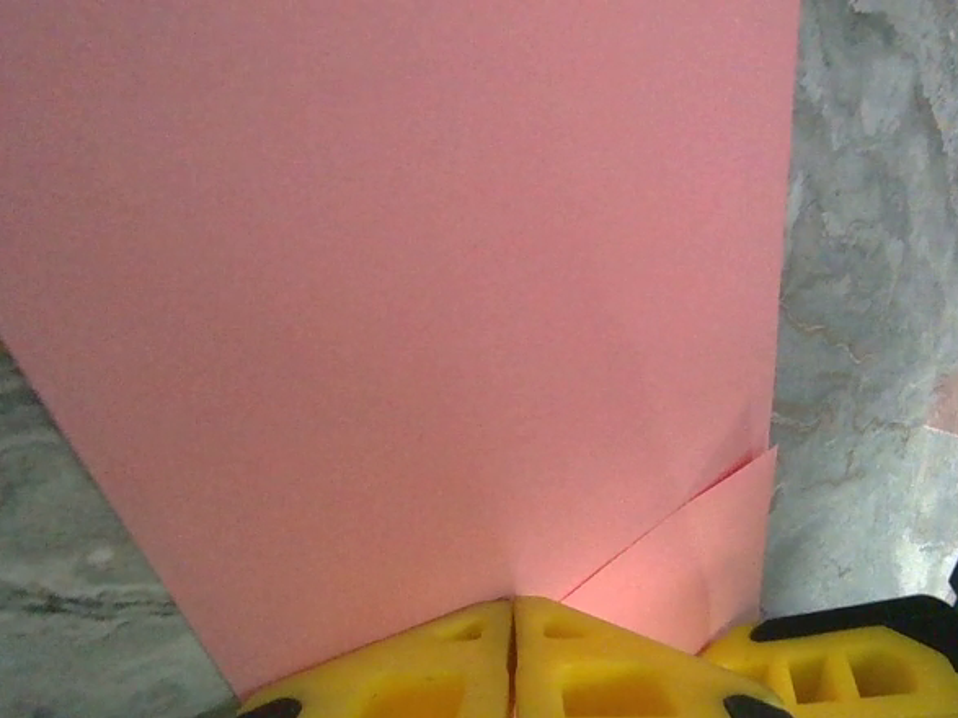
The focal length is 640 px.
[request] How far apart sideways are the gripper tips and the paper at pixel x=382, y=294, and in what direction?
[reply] Left by 13 mm.
